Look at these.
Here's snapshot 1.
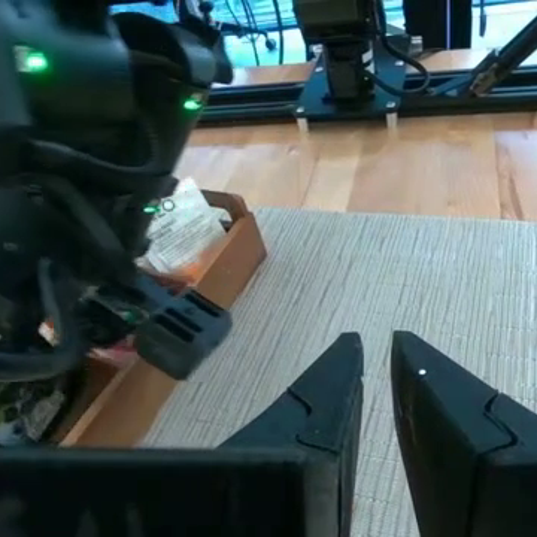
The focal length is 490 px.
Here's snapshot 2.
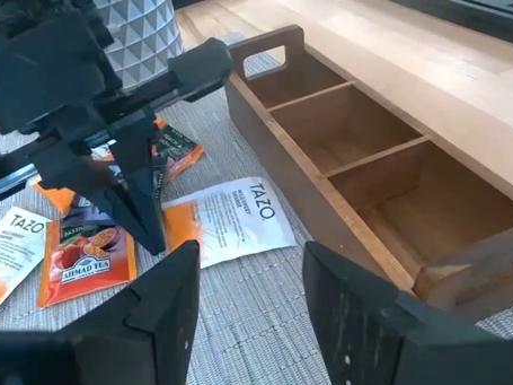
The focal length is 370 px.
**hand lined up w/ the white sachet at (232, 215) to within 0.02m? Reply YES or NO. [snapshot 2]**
NO.

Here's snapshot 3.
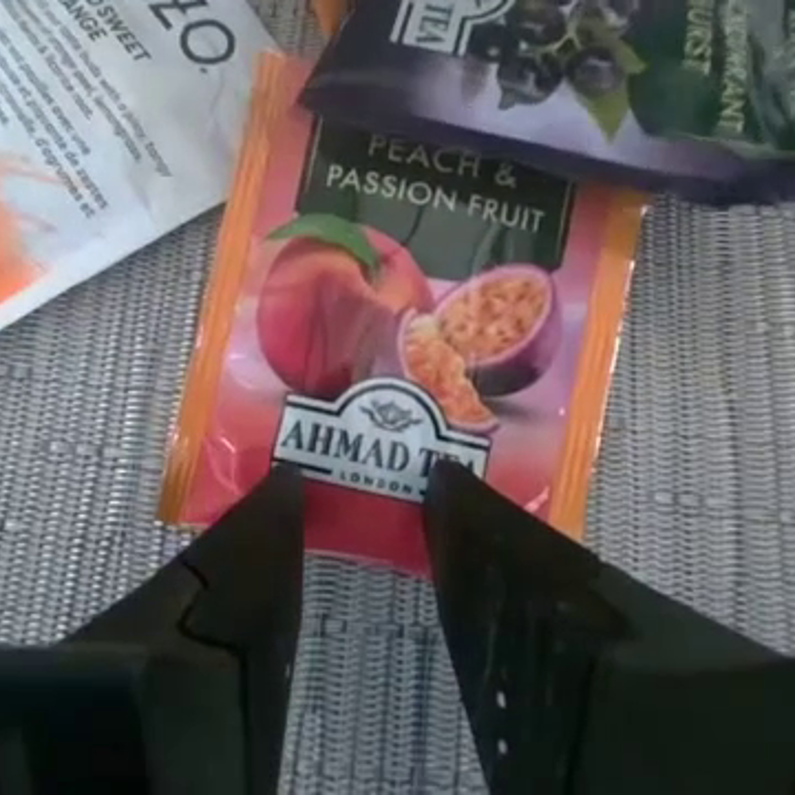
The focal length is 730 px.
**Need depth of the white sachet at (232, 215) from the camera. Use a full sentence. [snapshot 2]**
Relative to the camera, the white sachet at (232, 215) sits at a depth of 0.25m.

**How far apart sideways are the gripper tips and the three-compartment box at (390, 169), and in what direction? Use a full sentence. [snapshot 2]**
I need to move sideways to line up with the three-compartment box at (390, 169), and the move is 0.08m to the right.

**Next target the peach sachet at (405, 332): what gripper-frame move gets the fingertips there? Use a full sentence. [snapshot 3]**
The arm brings its fingertips to the peach sachet at (405, 332) by translating the gripper 0.00m to the right, 0.03m up and 0.00m forward.

